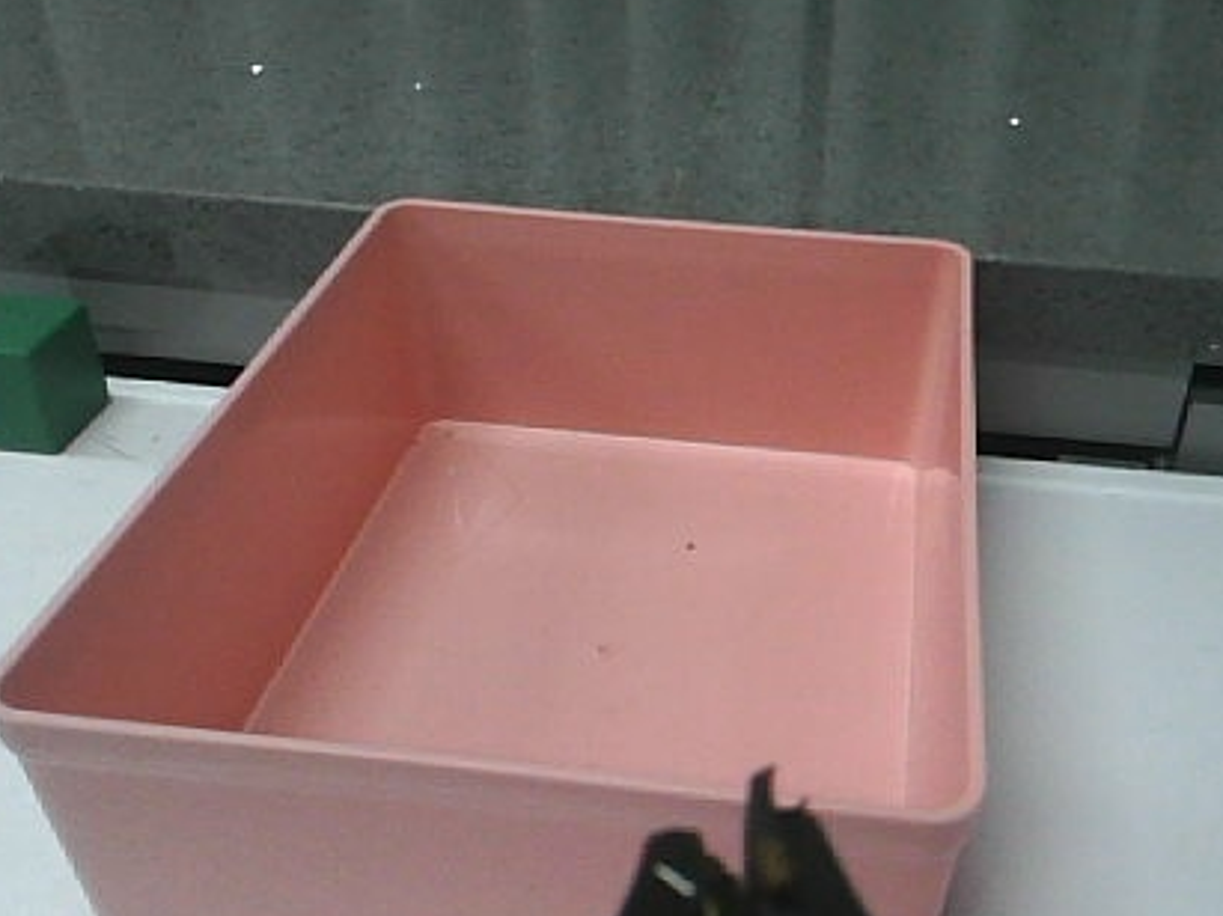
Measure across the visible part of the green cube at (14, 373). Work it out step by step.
Real size ≈ 6.5 cm
Edge pixels: (14, 295), (14, 447)
Size in the image = 447 − 295 = 152 px
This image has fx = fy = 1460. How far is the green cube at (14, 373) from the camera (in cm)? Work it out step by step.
Distance = focal length × real size ÷ size in the image = 1460 × 6.5 ÷ 152 = 62.4 cm
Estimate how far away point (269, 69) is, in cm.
75.1
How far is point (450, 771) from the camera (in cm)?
33.6
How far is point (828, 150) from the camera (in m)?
0.688
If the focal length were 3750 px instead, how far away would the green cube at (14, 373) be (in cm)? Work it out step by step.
Distance = focal length × real size ÷ size in the image = 3750 × 6.5 ÷ 152 = 160.4 cm
